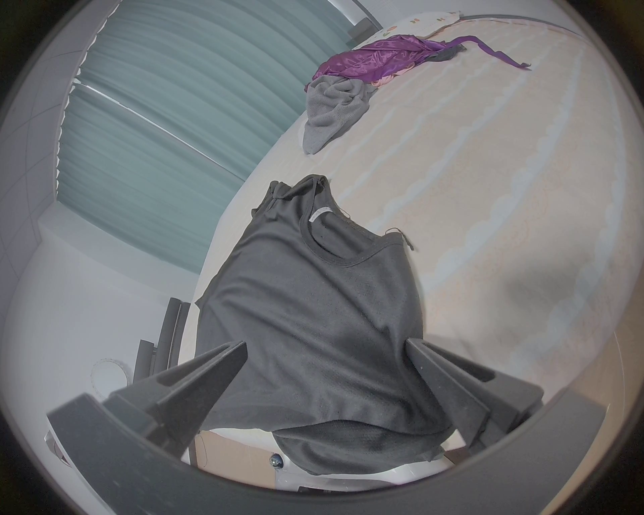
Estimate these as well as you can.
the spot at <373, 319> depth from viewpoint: 5 inches.
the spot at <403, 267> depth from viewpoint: 5 inches.
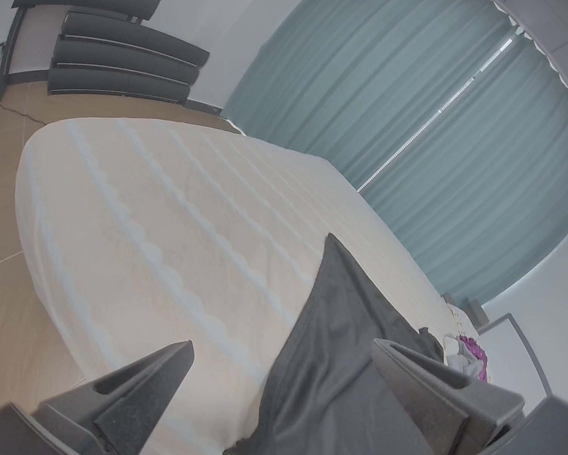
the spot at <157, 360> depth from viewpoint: 2 inches.
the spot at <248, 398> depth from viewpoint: 5 inches.
